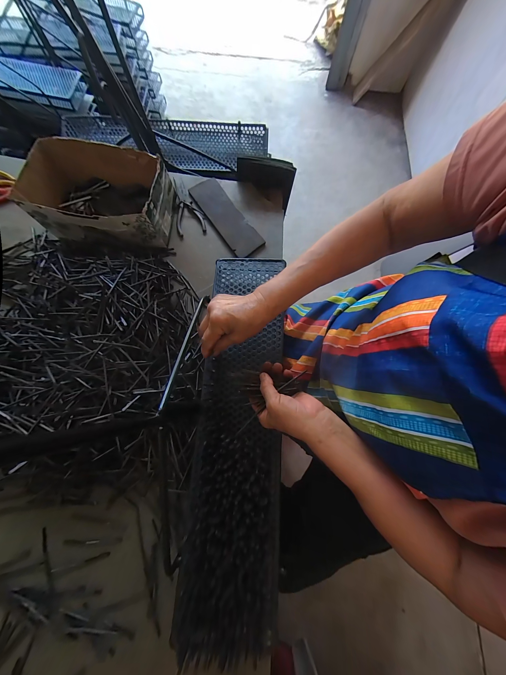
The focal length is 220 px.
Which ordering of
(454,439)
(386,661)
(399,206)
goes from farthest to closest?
(386,661)
(399,206)
(454,439)

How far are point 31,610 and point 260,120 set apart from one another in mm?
2379

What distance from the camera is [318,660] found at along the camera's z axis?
2.493 feet

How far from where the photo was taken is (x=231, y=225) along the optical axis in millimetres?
574

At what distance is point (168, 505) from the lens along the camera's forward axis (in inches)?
16.05

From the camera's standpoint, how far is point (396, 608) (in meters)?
0.81

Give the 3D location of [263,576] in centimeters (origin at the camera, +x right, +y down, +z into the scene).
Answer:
(1.3, 31.5, 29.0)

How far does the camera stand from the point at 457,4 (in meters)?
1.07

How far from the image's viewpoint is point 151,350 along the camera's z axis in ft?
1.40

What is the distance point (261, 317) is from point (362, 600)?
120.6 cm

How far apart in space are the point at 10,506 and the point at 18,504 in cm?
1.2

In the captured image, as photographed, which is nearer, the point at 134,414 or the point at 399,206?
the point at 399,206

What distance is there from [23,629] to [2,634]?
1.15 inches

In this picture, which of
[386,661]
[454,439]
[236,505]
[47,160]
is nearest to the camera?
[454,439]

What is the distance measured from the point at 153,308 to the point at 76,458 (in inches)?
11.08

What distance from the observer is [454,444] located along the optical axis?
0.18 meters

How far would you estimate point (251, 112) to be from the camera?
62.14 inches

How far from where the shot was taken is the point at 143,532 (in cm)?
39.8

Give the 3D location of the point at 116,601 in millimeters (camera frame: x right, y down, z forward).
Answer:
(-227, 437, 365)

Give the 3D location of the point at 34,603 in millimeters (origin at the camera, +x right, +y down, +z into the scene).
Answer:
(-353, 429, 356)

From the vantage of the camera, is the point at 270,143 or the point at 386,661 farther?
the point at 270,143

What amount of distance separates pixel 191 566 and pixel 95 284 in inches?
19.29
